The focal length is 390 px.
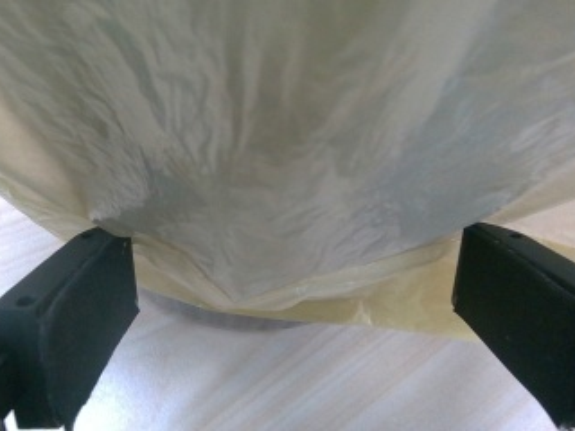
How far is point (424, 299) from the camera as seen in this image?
0.198 meters

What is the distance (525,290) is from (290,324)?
0.398 ft

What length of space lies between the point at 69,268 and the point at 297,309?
12.7cm

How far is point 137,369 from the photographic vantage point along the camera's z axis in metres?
0.161

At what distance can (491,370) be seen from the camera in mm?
194

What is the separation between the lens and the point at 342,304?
190 mm

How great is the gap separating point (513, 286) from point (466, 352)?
0.433 feet

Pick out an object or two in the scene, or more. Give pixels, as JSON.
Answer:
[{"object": "bag", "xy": [263, 180]}]

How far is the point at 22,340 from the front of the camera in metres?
0.058

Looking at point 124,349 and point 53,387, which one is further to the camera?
point 124,349

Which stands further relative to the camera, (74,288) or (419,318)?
(419,318)

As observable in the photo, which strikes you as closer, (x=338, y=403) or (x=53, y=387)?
(x=53, y=387)

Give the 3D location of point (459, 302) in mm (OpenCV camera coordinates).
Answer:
(42, 21, 99)

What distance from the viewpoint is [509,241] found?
0.284ft

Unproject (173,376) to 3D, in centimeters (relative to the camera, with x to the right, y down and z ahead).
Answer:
(-4.9, 6.9, 16.3)

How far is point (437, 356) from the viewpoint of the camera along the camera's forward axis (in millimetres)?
192

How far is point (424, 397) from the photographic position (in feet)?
0.592
